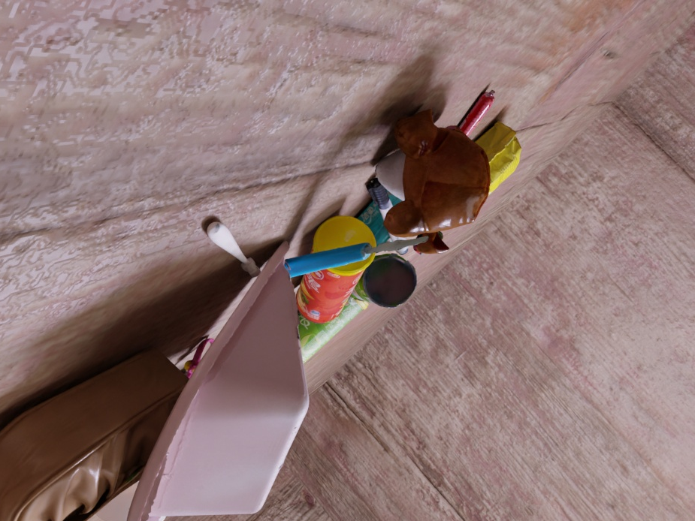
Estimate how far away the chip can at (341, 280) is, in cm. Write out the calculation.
Edge pixels: (360, 220), (301, 314)
Real span across the line of sight ≈ 14.0 cm
Span in pixels = √((360 - 301)² + (314 - 220)²) = 111 px
Focal length ≈ 690 px
Depth = focal length × real span / span in pixels = 690 × 14.0 / 111 = 87.0 cm
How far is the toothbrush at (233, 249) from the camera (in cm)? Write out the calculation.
Edge pixels: (209, 224), (258, 274)
Real span across the line of sight ≈ 6.2 cm
Span in pixels = √((258 - 209)² + (274 - 224)²) = 70 px
Depth = focal length × real span / span in pixels = 690 × 6.2 / 70 = 61.1 cm
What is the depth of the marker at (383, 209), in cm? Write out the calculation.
Edge pixels: (370, 178), (405, 253)
Real span across the line of sight ≈ 10.0 cm
Span in pixels = √((405 - 370)² + (253 - 178)²) = 83 px
Depth = focal length × real span / span in pixels = 690 × 10.0 / 83 = 83.1 cm
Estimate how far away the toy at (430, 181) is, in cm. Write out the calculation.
Edge pixels: (429, 109), (429, 253)
Real span across the line of sight ≈ 14.9 cm
Span in pixels = 253 - 109 = 144 px
Depth = focal length × real span / span in pixels = 690 × 14.9 / 144 = 71.4 cm
